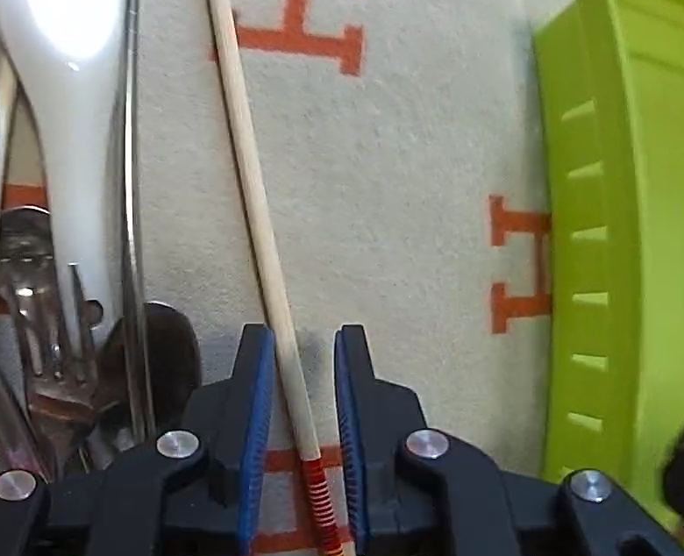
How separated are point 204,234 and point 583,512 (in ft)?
0.415

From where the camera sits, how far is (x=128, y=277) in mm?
145

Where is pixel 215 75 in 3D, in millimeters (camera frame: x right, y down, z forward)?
(-40, -63, 160)

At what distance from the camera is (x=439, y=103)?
18.2 centimetres

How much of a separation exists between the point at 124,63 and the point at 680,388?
0.277m

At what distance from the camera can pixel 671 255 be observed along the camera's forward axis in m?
0.225

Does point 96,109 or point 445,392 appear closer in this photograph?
point 96,109

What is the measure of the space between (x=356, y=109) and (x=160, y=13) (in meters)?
0.072

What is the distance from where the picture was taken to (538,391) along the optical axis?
0.625ft

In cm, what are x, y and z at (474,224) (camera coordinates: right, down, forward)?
(4.7, -1.8, 18.5)

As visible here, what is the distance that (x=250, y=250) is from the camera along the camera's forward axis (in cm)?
16.3

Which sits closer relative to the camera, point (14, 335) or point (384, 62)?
point (14, 335)

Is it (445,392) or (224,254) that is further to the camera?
(445,392)

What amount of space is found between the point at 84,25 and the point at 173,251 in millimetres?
72

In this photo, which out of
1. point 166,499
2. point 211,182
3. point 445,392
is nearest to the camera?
point 166,499

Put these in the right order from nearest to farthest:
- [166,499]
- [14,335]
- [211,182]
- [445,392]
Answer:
1. [166,499]
2. [14,335]
3. [211,182]
4. [445,392]

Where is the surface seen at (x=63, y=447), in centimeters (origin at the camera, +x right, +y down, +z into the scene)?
(-7.9, 5.2, 13.8)

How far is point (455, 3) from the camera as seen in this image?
18.5cm

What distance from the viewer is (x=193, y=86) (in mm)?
156

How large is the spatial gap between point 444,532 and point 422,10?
0.575 ft

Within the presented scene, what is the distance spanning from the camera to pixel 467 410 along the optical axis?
0.603 ft

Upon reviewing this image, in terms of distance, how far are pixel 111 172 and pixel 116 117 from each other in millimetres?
17

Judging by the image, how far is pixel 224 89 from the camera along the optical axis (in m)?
0.160
